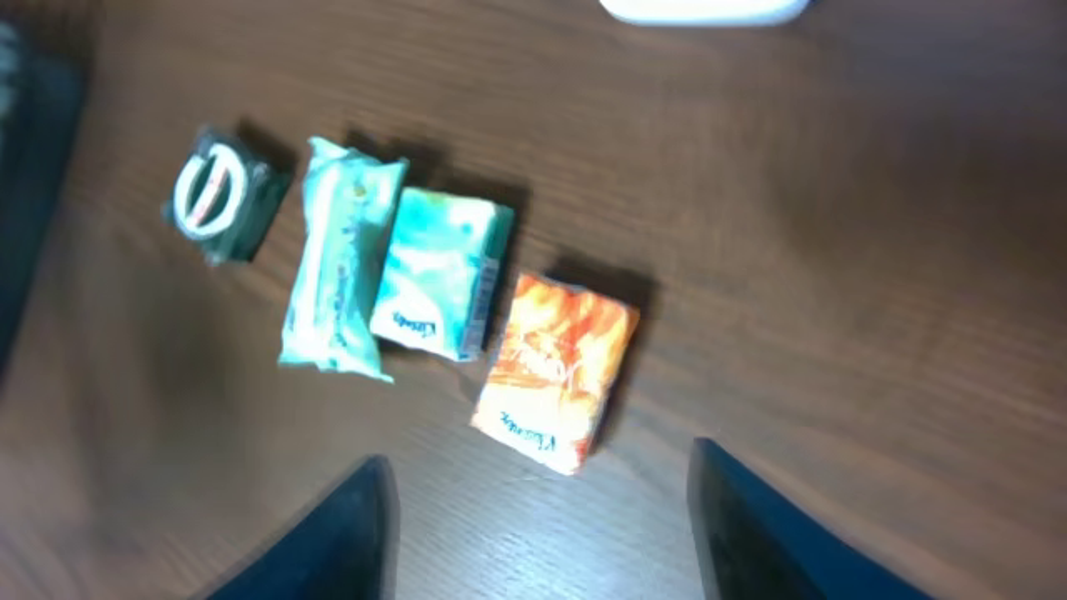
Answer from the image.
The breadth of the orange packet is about two inches.
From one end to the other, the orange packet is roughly three inches.
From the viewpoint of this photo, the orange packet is nine inches away.
